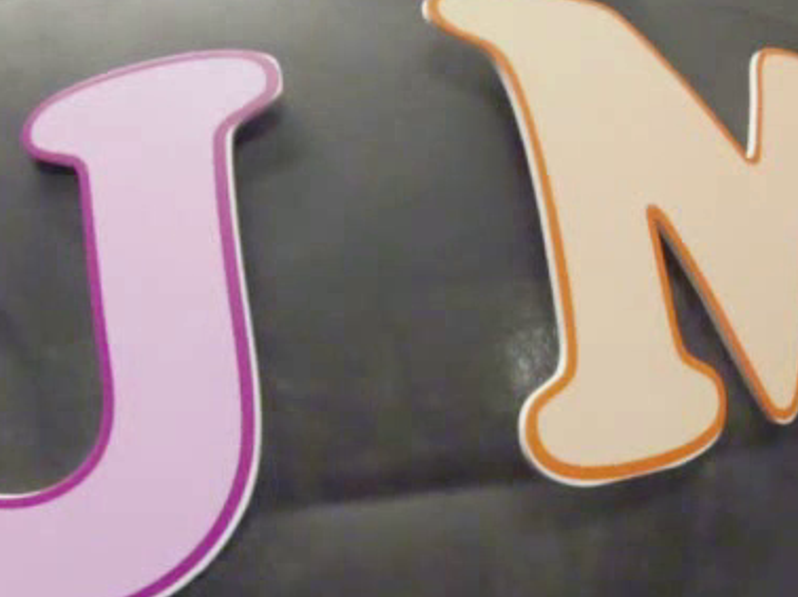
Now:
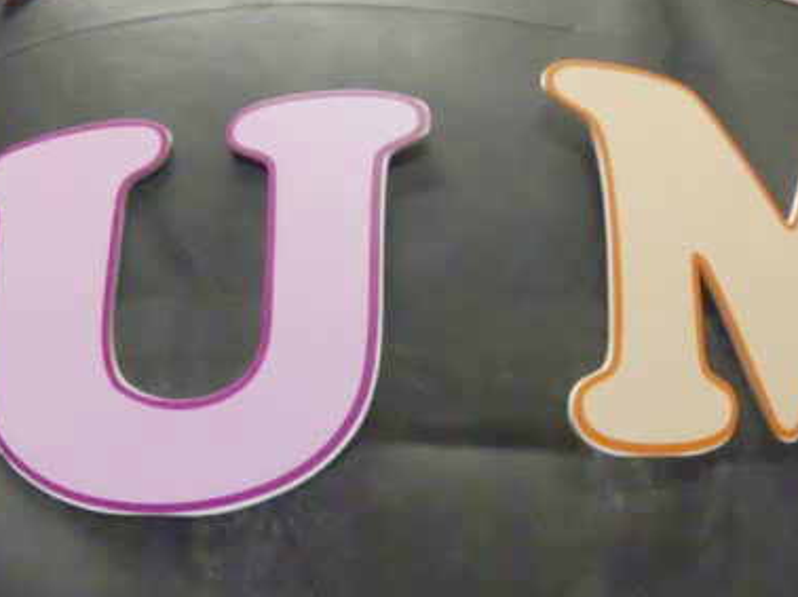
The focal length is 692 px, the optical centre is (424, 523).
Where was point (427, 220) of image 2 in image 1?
[295, 206]
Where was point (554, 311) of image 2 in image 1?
[478, 302]
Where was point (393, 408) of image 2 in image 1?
[292, 463]
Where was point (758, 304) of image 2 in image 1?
[729, 260]
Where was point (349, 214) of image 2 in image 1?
[191, 212]
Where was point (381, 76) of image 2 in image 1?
[216, 36]
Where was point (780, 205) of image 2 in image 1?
[735, 135]
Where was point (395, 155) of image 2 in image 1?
[242, 127]
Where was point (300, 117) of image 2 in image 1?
[115, 100]
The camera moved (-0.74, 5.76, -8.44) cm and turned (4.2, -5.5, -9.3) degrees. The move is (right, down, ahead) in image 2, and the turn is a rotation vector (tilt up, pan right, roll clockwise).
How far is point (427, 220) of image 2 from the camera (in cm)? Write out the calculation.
In image 1: (295, 206)
Lens distortion: too large to triangulate
Depth by eye ≈ 37.6 cm
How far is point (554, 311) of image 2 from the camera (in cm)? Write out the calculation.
In image 1: (478, 302)
Lens distortion: too large to triangulate
Depth by eye ≈ 38.2 cm
